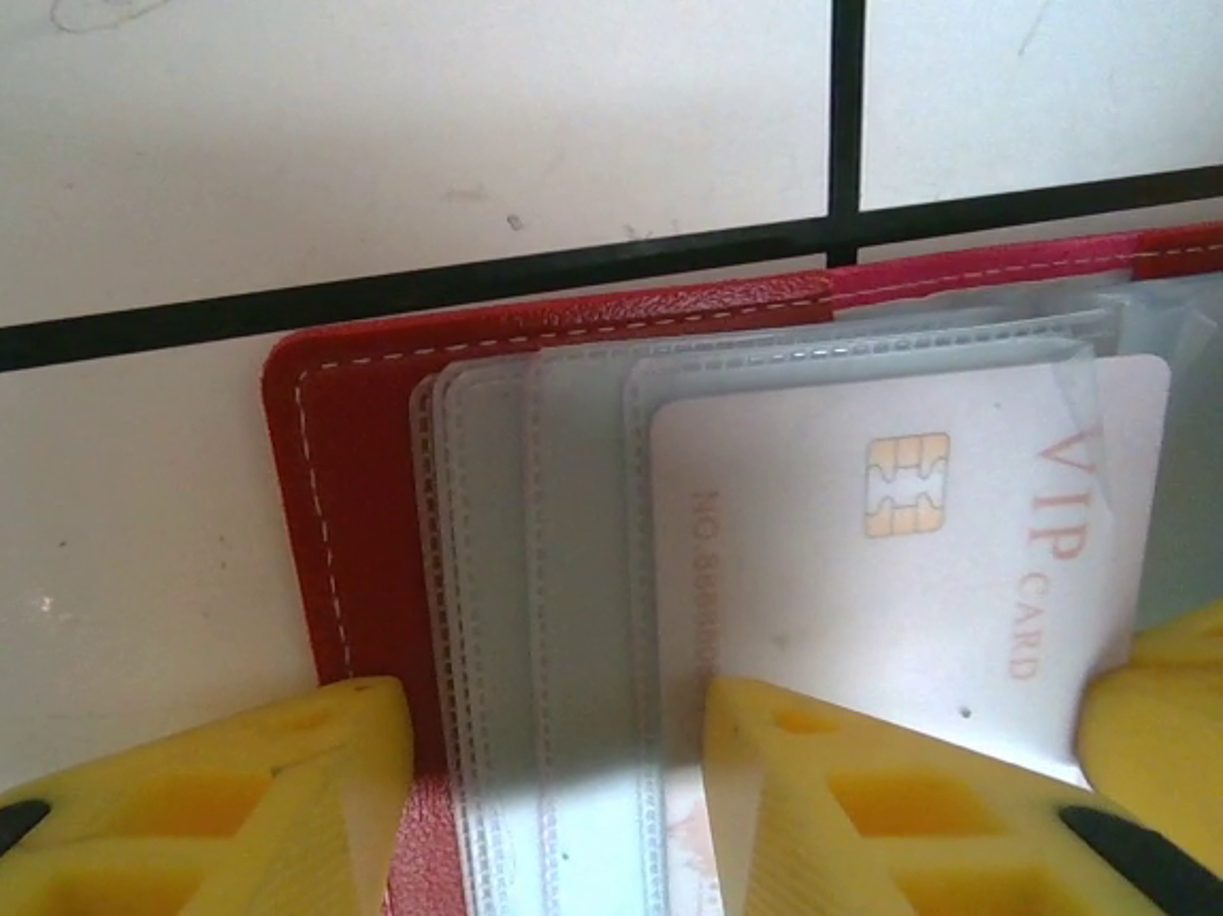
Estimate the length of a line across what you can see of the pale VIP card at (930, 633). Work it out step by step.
Real span ≈ 5.6 cm
Edge pixels: (662, 658), (1133, 615)
Span in pixels = sqrt((1133 - 662)^2 + (658 - 615)^2) = 473 px
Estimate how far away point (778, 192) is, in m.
0.088
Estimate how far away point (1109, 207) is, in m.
0.100
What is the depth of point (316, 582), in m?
0.086
